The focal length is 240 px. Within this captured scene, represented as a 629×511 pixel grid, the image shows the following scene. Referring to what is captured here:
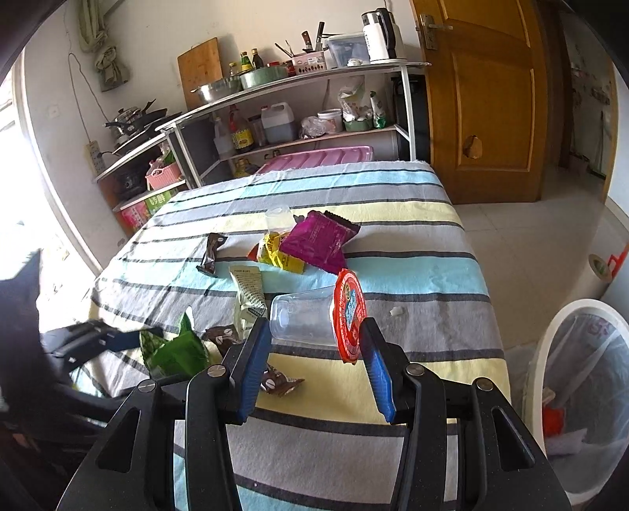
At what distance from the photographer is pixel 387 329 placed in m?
0.166

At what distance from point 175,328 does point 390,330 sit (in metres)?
0.200

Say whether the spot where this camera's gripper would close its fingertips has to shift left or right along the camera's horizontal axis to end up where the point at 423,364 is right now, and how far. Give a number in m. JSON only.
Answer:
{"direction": "right", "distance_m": 0.073}

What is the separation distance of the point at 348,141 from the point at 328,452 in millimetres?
1287

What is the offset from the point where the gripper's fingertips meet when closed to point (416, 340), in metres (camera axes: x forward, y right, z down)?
(0.025, 0.072, 0.017)

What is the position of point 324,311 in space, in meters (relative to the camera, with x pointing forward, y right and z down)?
(0.102, 0.005, 0.020)

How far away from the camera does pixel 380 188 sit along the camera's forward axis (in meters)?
0.322

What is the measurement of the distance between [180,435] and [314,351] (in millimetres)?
127

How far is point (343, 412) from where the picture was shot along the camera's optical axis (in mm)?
130

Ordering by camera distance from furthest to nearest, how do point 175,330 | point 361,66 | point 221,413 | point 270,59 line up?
1. point 270,59
2. point 361,66
3. point 175,330
4. point 221,413

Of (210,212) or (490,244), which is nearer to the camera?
(210,212)

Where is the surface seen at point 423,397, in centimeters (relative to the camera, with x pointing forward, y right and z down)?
(6.2, 3.5, 4.1)

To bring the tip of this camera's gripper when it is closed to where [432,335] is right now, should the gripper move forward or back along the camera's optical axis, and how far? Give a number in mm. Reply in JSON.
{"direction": "forward", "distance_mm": 24}

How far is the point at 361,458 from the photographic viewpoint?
0.105 meters

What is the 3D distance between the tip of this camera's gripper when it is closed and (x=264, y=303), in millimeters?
83

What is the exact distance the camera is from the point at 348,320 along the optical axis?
0.105 m

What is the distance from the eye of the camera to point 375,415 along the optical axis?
0.405ft

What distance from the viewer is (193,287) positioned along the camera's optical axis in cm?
25.0

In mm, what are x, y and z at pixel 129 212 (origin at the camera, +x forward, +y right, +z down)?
(1196, -1166, -330)

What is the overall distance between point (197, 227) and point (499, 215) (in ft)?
4.392

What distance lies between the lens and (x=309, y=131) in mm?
1104

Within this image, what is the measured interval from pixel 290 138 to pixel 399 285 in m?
1.181

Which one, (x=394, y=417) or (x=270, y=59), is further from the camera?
(x=270, y=59)

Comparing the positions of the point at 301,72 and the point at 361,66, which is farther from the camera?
the point at 301,72

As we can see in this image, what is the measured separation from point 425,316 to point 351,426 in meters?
0.096

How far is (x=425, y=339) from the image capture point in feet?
0.501

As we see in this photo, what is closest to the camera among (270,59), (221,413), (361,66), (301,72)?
(221,413)
